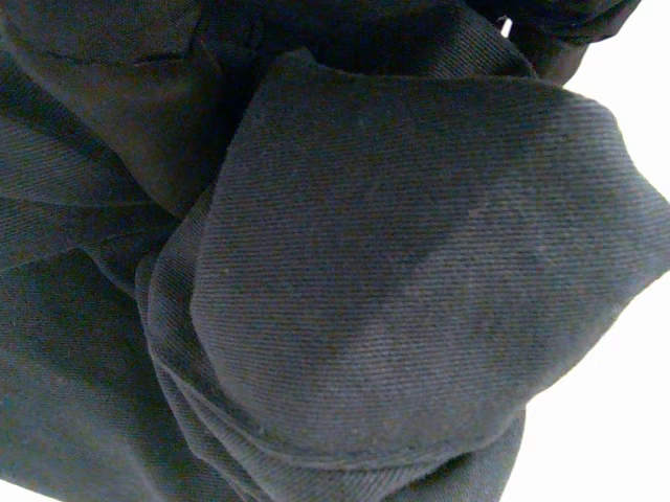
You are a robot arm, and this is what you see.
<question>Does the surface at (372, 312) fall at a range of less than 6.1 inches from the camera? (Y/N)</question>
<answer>Y.</answer>
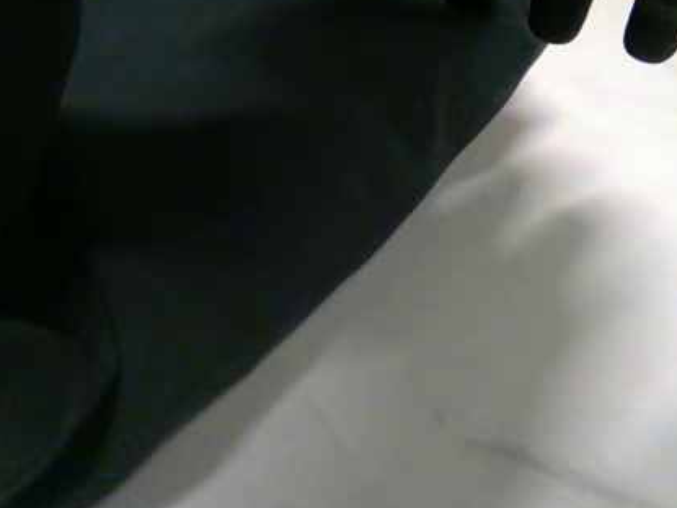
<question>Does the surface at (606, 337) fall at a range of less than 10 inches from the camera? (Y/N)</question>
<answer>Y.</answer>
